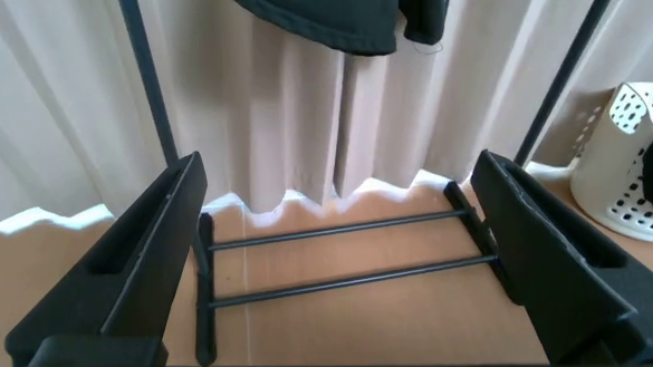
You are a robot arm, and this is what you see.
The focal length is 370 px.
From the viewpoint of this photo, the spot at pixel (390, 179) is 115.1 centimeters away.
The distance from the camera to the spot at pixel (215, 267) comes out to 96.6 centimeters.
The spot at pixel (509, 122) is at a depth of 112.5 centimeters.
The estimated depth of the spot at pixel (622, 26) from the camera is 94.9 centimeters.
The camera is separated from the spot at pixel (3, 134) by 84.1 centimeters.
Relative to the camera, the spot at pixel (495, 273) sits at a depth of 98.2 centimeters.
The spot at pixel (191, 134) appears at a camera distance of 91.2 centimeters.
